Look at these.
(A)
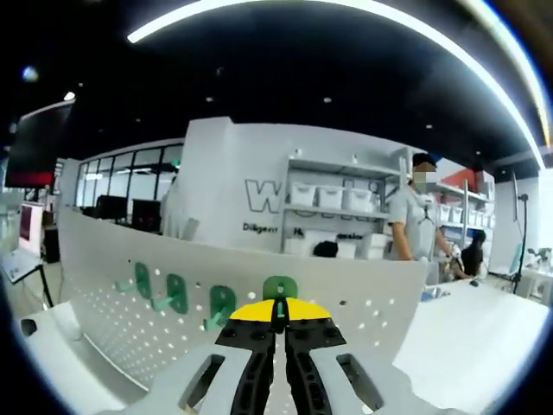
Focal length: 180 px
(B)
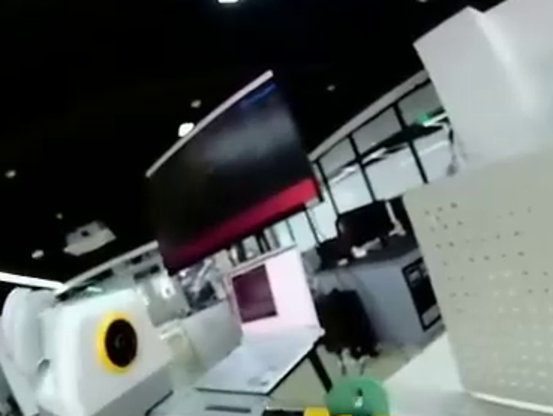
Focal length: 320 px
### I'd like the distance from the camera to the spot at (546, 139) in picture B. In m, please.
The spot at (546, 139) in picture B sits about 1.89 m away.

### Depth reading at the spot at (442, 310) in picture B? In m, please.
That's 0.42 m.

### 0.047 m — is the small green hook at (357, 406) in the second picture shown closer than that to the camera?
no

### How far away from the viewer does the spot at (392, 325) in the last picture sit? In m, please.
Estimated at 2.37 m.

